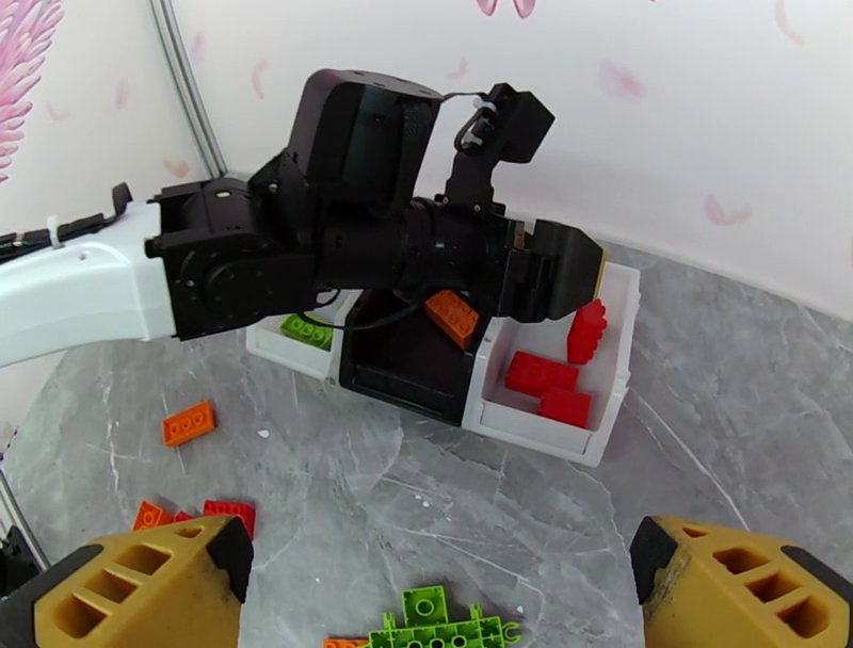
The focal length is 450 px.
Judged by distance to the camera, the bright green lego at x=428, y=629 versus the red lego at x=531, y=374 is closer.
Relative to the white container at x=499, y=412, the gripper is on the left.
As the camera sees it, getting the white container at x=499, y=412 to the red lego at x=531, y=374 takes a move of 3.5 cm right, 2.6 cm up and 4.3 cm forward.
